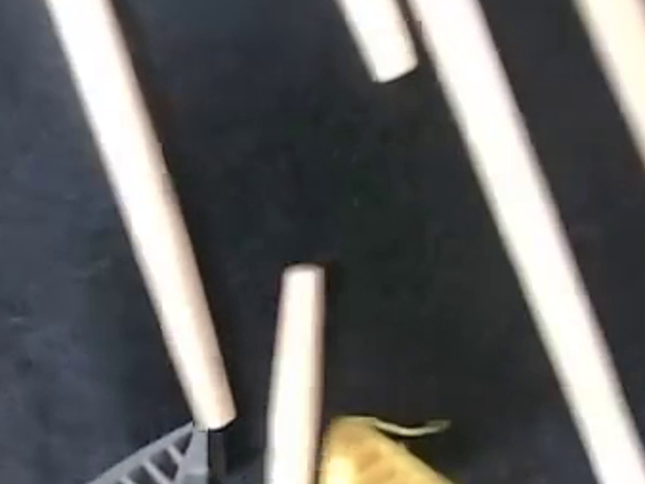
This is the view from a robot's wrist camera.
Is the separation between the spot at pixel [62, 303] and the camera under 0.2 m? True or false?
true

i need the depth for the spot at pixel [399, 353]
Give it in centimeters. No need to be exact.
Close to 12 cm.

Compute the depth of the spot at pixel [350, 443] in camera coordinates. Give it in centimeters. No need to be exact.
Somewhere near 12 cm.

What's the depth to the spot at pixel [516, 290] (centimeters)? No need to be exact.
Its depth is about 12 cm.

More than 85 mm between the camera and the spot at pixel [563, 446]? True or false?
true

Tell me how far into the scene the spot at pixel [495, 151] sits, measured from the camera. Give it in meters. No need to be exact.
0.11 m or so.

